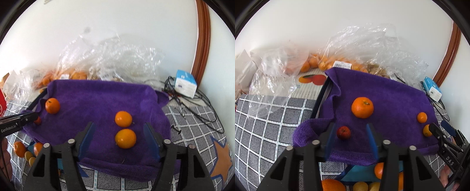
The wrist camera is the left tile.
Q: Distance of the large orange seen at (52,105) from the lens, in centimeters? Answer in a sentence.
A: It's roughly 17.5 centimetres from the lens.
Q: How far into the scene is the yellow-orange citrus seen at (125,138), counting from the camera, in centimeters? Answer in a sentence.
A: I'd estimate 13.1 centimetres.
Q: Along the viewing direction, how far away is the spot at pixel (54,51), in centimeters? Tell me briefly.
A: About 32.1 centimetres from the camera.
